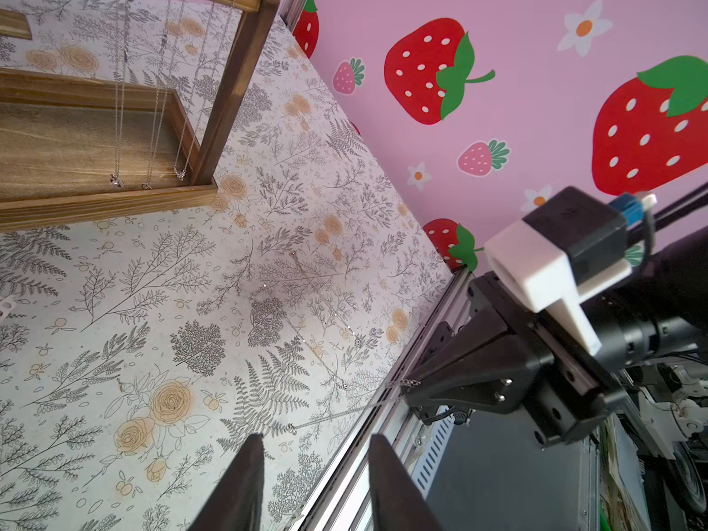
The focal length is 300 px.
how much deeper in the frame is the surface at (185, 288) than the surface at (525, 233)
Answer in inches. Just the number.
Answer:
7.2
how much deeper in the frame is the surface at (442, 35) than the surface at (354, 497)
Answer in inches. Just the number.
Answer:
8.8
how much deeper in the frame is the surface at (434, 82) than the surface at (193, 175)
Answer in inches. Just the number.
Answer:
10.8
Let me know the depth of the surface at (578, 126). Answer in inches. Just the number.
Answer:
21.7
